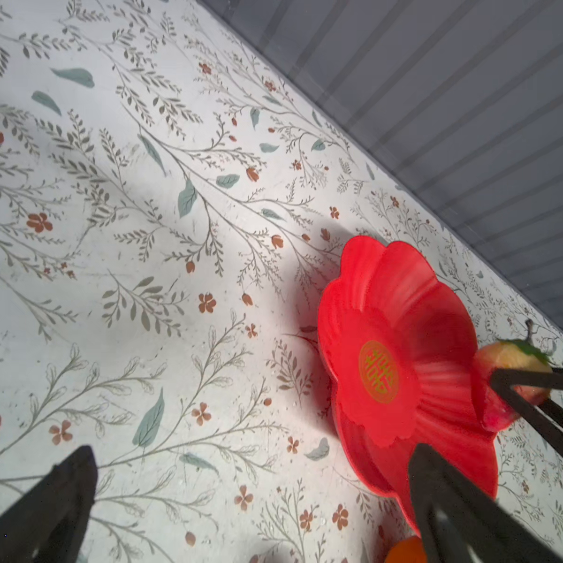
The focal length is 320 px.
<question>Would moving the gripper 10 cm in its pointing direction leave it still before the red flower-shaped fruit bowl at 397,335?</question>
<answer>yes</answer>
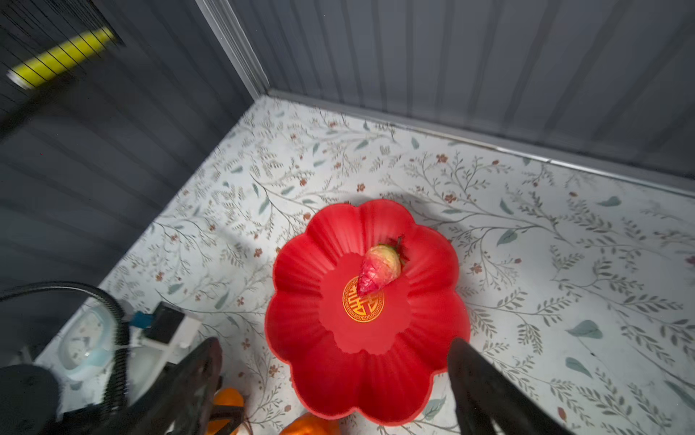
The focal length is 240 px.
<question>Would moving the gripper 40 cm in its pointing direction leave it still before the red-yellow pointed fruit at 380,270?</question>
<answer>no</answer>
